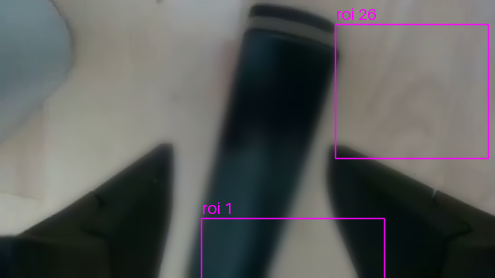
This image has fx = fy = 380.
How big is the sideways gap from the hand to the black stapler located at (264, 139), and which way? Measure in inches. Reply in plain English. That's 0.4 in right.
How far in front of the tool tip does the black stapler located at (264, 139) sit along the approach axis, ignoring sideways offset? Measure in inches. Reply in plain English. 1.3 in in the pointing direction.
